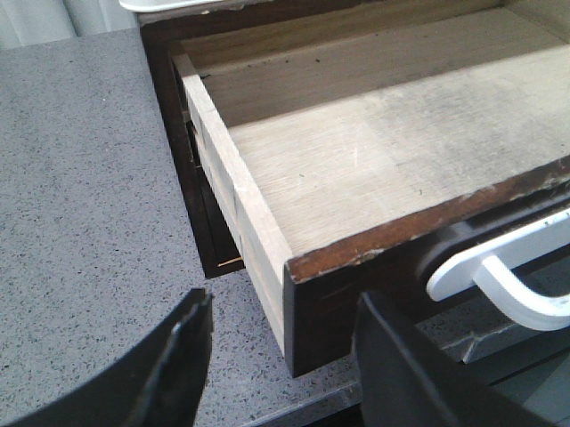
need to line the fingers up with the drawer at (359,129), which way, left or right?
Right.
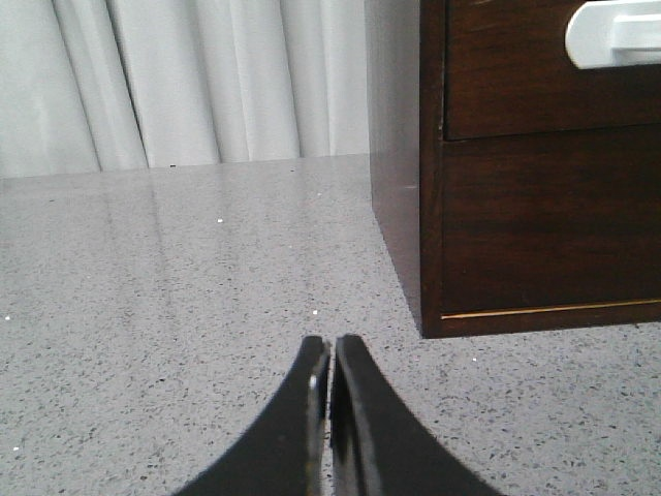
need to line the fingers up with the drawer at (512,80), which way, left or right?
Right.
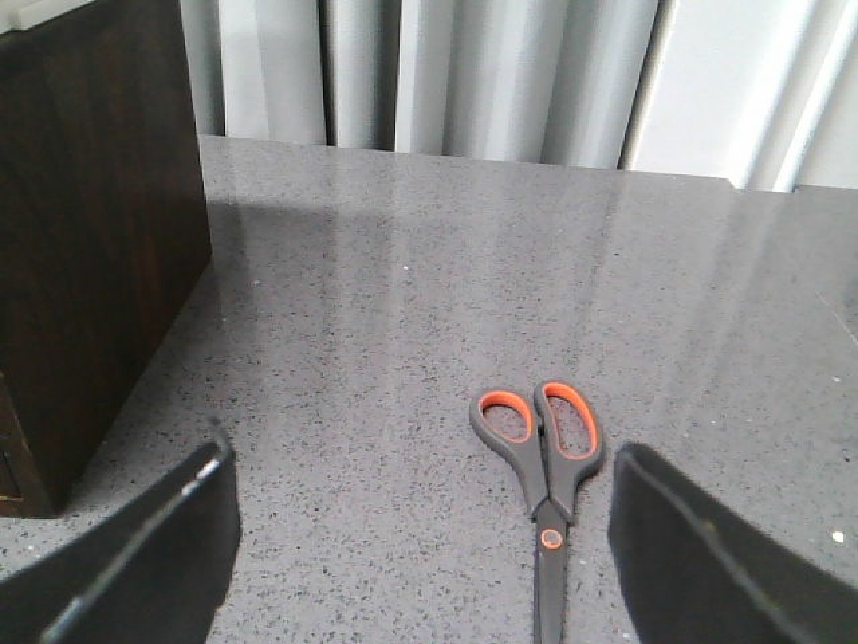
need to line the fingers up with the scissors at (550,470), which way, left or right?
Right.
